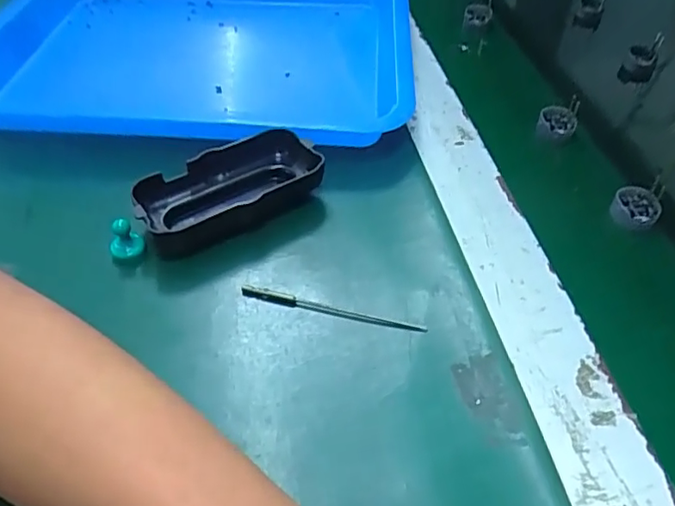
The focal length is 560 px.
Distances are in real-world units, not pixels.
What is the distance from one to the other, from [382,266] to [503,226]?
0.263 feet

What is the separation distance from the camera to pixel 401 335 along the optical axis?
0.928ft

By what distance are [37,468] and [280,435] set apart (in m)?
0.099

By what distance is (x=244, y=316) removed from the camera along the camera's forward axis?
29.3cm

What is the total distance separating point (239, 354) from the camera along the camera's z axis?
27.5cm

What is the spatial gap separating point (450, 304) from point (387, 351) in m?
0.044

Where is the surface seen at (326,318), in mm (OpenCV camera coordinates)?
(-6, 34, 293)

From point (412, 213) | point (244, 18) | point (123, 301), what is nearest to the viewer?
point (123, 301)

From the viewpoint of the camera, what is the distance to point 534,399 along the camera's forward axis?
0.259m

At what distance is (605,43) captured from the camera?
103.0 centimetres

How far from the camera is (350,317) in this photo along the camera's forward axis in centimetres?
29.1

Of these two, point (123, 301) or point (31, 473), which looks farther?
point (123, 301)

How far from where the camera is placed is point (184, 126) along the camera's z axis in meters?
0.380

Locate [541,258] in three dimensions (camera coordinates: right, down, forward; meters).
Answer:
(0.116, 0.003, 0.322)

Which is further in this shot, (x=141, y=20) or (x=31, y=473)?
(x=141, y=20)

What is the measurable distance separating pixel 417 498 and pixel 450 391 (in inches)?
2.04

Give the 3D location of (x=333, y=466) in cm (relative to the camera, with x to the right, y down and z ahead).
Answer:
(-0.2, 9.0, 23.7)

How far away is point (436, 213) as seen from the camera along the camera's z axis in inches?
13.38

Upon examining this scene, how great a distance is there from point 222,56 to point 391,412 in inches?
14.29

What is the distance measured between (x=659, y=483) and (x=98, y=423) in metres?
0.222

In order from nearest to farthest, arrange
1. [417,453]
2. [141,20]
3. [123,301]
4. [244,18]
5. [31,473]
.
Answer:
[31,473], [417,453], [123,301], [141,20], [244,18]

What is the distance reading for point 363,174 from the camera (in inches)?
14.82

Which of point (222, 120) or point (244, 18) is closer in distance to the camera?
point (222, 120)
